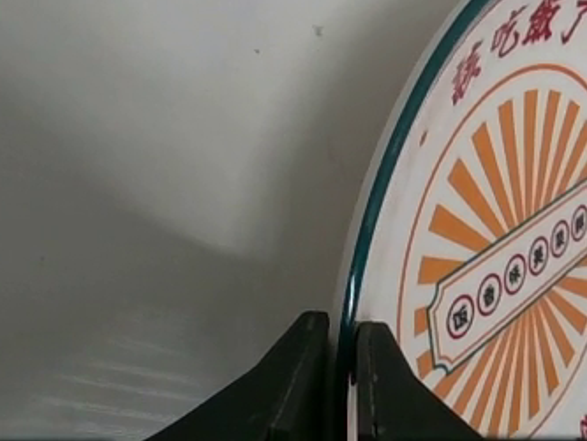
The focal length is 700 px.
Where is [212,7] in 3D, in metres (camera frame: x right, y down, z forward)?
(-0.015, -0.041, 0.137)

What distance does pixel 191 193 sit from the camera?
0.142m

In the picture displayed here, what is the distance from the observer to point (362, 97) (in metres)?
0.164

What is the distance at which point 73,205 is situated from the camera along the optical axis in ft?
0.422

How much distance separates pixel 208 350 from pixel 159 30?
6.6 centimetres

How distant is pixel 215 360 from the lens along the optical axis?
0.154 metres

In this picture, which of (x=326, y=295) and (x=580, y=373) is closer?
(x=326, y=295)

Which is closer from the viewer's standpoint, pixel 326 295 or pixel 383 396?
pixel 383 396

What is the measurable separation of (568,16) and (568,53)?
1.2cm

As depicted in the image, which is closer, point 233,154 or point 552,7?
point 233,154

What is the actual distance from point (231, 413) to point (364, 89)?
0.312ft

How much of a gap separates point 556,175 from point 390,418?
0.479 feet

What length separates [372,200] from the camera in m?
0.146

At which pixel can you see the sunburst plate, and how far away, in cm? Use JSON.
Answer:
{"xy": [545, 247], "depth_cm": 21.4}

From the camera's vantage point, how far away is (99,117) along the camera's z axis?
0.129 meters

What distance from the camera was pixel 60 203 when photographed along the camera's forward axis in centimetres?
12.7

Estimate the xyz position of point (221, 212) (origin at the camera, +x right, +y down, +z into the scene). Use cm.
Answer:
(-1.5, -0.2, 14.7)

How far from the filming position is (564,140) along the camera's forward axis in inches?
8.16
